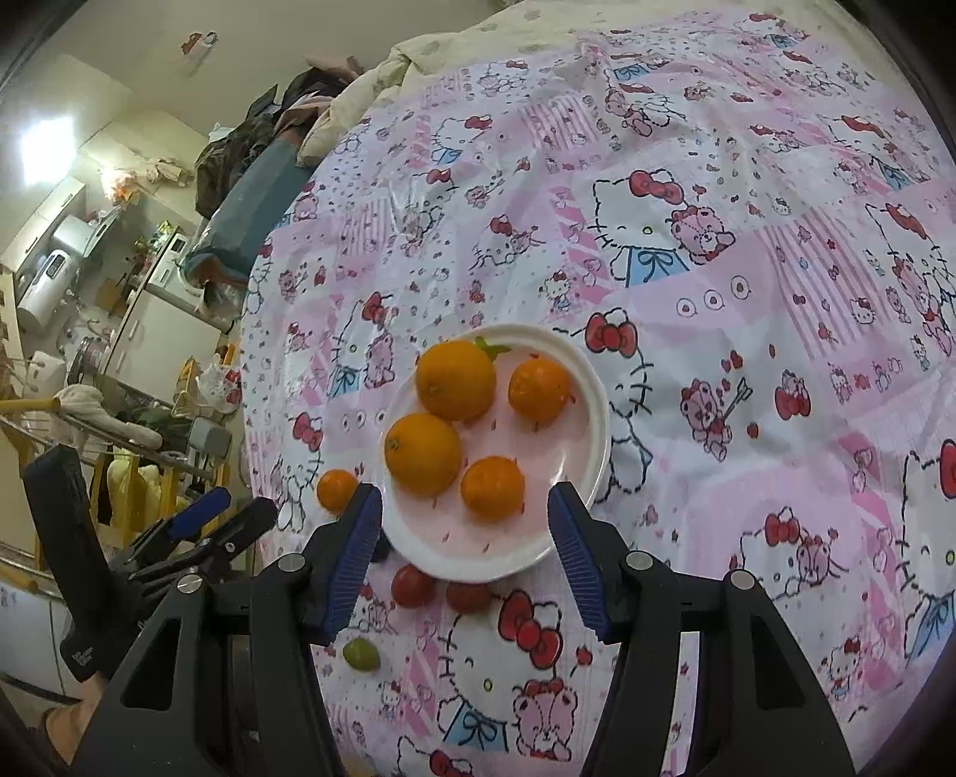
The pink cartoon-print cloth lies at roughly 22.3 centimetres from the camera.
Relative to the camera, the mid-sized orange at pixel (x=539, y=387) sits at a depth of 24.1 centimetres.
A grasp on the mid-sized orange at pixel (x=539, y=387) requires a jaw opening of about 4.2 centimetres.
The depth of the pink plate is 27.0 centimetres.
